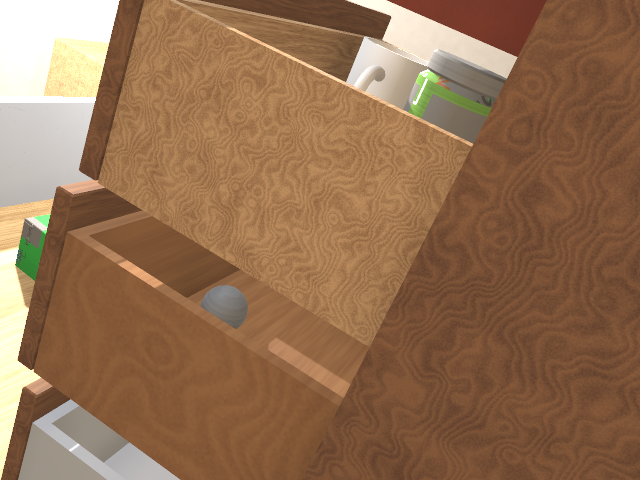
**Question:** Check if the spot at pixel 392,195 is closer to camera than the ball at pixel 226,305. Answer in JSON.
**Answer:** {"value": true}

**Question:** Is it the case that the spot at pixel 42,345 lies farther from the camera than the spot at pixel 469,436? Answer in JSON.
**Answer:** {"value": true}

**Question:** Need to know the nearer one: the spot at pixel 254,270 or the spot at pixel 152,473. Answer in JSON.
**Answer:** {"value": "spot at pixel 254,270"}

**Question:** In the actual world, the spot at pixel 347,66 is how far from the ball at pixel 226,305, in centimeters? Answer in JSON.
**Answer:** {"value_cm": 23.5}

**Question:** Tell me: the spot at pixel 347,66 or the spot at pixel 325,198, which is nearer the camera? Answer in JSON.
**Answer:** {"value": "spot at pixel 325,198"}

